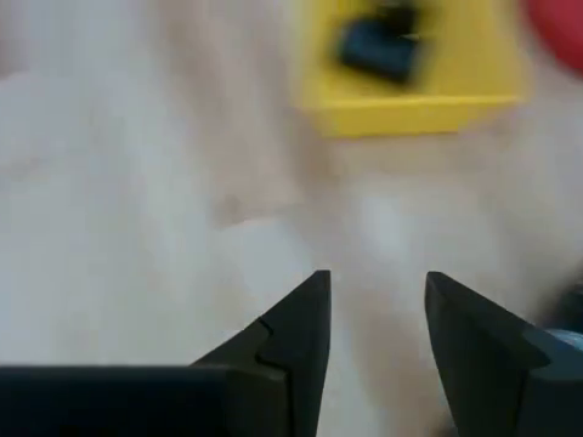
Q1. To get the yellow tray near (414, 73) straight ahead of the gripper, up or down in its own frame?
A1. Up.

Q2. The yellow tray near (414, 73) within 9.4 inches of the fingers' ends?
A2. yes

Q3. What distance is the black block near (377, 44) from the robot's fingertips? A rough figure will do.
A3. About 20 centimetres.

